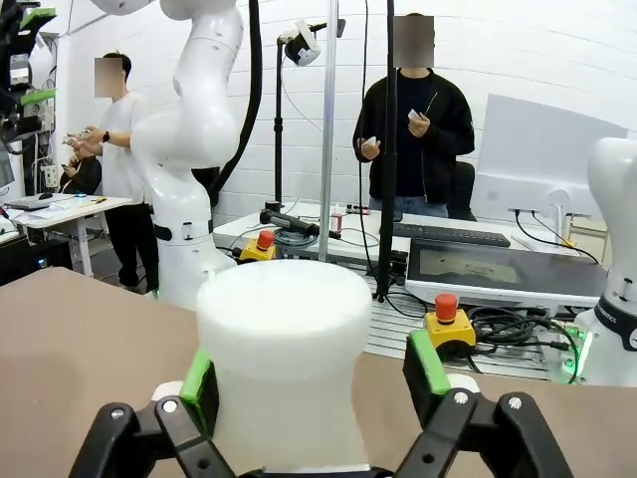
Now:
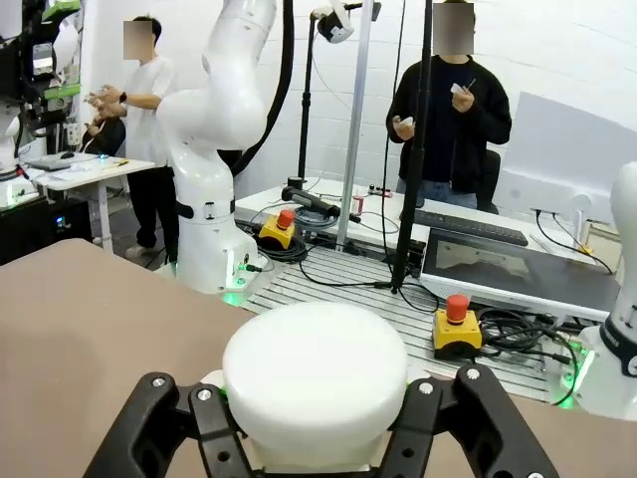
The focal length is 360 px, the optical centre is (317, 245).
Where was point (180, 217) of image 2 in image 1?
[159, 240]
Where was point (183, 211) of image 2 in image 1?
[161, 234]
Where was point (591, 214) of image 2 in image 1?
[571, 208]
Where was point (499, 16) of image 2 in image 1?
[461, 28]
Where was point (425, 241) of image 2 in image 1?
[407, 251]
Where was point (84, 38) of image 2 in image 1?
[57, 77]
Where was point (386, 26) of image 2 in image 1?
[351, 48]
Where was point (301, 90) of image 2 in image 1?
[272, 117]
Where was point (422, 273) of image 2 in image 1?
[407, 279]
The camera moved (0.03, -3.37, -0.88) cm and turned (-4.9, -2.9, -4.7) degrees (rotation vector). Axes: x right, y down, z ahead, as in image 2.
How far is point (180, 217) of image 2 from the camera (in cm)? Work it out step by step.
In image 1: (159, 240)
Lens distortion: too large to triangulate
Depth ≈ 65.2 cm
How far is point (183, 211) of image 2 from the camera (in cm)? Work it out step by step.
In image 1: (161, 234)
Lens distortion: too large to triangulate
Depth ≈ 64.2 cm
